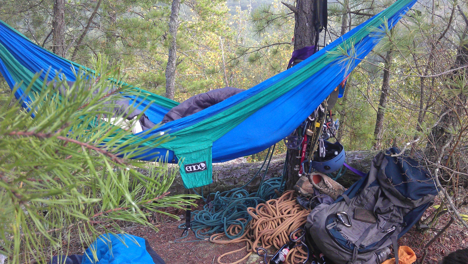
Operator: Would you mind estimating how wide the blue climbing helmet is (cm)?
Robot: 23 cm
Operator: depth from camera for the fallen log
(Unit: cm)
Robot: 302 cm
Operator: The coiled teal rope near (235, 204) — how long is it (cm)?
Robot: 94 cm
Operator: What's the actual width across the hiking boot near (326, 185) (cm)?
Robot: 11 cm
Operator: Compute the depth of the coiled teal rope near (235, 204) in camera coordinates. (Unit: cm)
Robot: 259 cm
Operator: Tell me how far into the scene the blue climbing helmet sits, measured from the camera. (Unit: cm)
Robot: 234 cm
